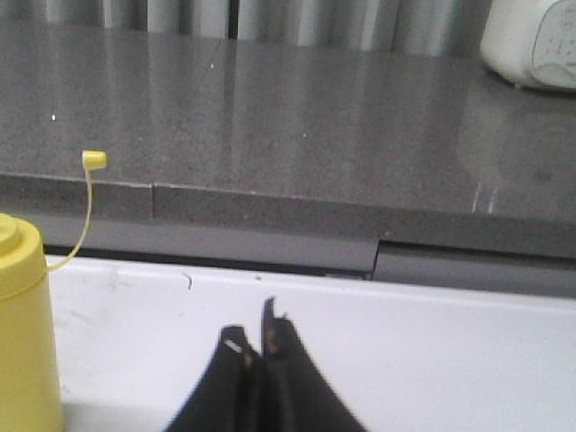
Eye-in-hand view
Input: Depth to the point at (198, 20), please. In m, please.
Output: 1.10
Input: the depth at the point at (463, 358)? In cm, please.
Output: 55
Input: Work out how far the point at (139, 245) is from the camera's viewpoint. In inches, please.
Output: 24
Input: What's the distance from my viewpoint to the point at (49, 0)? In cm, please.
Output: 103
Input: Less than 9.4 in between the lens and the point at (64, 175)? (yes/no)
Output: no
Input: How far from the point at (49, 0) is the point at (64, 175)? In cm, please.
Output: 62
